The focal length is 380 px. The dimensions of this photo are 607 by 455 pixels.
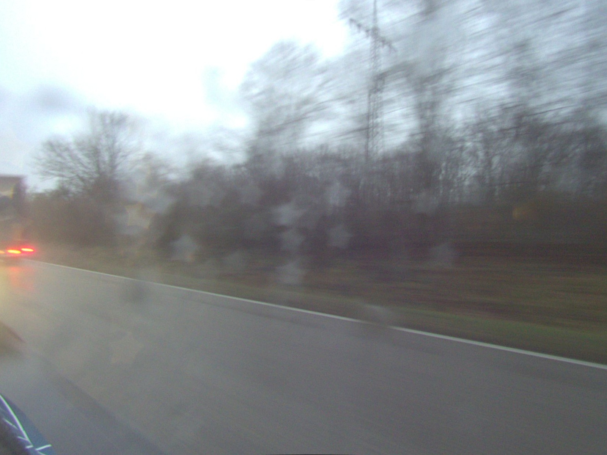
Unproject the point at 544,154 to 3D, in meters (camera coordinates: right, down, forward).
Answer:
(5.28, -1.56, 8.16)

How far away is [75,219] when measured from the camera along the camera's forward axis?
2911 centimetres

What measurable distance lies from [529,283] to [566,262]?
0.93 m

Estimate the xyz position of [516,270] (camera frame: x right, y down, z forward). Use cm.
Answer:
(450, 87, 787)

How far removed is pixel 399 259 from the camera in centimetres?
984

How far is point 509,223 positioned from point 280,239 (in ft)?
25.2

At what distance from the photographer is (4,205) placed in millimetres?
15909

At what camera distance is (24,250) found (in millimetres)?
16257

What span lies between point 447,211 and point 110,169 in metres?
28.6

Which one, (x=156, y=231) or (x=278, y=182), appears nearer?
(x=278, y=182)

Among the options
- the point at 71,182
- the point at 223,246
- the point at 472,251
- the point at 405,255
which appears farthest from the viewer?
the point at 71,182

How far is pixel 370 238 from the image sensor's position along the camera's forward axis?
11.7m

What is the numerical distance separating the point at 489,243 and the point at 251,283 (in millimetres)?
6981

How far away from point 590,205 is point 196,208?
47.4 feet

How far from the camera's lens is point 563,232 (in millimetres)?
7811

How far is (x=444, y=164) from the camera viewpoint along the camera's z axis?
371 inches

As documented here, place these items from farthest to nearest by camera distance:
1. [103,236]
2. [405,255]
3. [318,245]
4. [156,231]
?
[103,236] → [156,231] → [318,245] → [405,255]

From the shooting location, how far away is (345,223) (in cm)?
1395

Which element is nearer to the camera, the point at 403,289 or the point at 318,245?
the point at 403,289

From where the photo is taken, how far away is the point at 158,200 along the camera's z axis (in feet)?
70.0

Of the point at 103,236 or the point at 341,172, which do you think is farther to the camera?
the point at 103,236

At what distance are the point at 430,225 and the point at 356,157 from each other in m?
3.36

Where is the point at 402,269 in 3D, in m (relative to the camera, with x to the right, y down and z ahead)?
(2.47, 1.03, 9.36)
